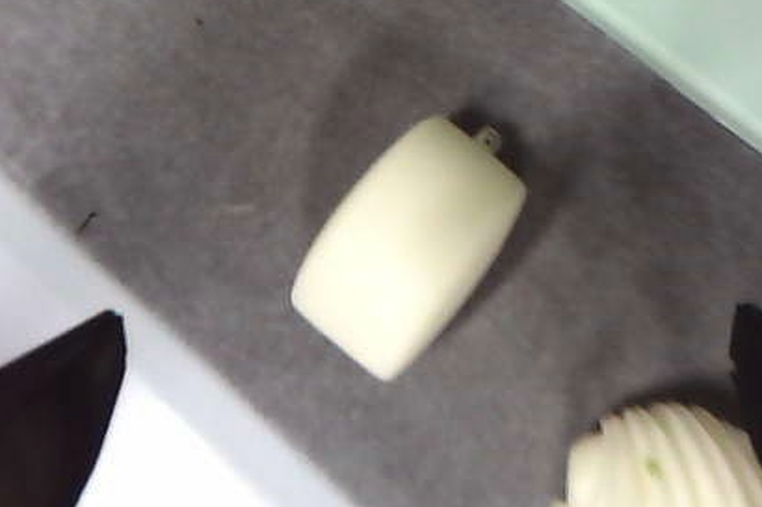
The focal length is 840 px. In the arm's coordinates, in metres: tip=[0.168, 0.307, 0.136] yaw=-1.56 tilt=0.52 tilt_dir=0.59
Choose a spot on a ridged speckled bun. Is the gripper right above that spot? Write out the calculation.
Ridged speckled bun: at (677, 498)
Spot straight below the gripper: (547, 269)
Gap right in the picture ≈ 0.033 m
Gap up in the picture ≈ -0.047 m
Picture right, in the arm's axes = (cos(yaw), sin(yaw)) = (cos(-1.56), sin(-1.56)) = (0.011, -1.000)
Picture up, in the arm's axes = (-sin(yaw), cos(yaw)) = (1.000, 0.011)
Move = gap right · picture right + gap up · picture up = 0.033 · (0.011, -1.000) + (-0.047) · (1.000, 0.011) = (-0.047, -0.034) m
Target = tip + move = (0.168, 0.307) + (-0.047, -0.034) = (0.121, 0.273) m
Length of the move = √((-0.047)² + (-0.034)²) = 0.058 m
Lined up (within 0.02 m)? 0.058 ≥ 0.02, so no
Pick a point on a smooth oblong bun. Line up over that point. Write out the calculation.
Smooth oblong bun: at (407, 242)
Spot straight below the gripper: (547, 269)
Gap right in the picture ≈ -0.025 m
Gap up in the picture ≈ 0.009 m
Picture right, in the arm's axes = (cos(yaw), sin(yaw)) = (cos(-1.56), sin(-1.56)) = (0.011, -1.000)
Picture up, in the arm's axes = (-sin(yaw), cos(yaw)) = (1.000, 0.011)
Move = gap right · picture right + gap up · picture up = -0.025 · (0.011, -1.000) + 0.009 · (1.000, 0.011) = (0.009, 0.025) m
Target = tip + move = (0.168, 0.307) + (0.009, 0.025) = (0.177, 0.332) m
Length of the move = √(0.009² + 0.025²) = 0.027 m
Lined up before moving (within 0.02 m)? 0.027 ≥ 0.02, so no
